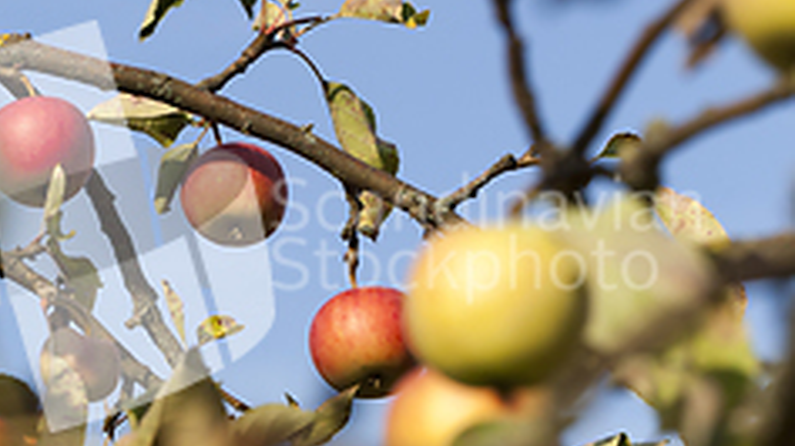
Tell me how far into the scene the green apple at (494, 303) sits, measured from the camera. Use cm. 69.8 cm.
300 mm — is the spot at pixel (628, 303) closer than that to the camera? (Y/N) N.
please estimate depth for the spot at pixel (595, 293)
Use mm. 705 mm.
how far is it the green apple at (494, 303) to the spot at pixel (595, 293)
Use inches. 1.3 in.
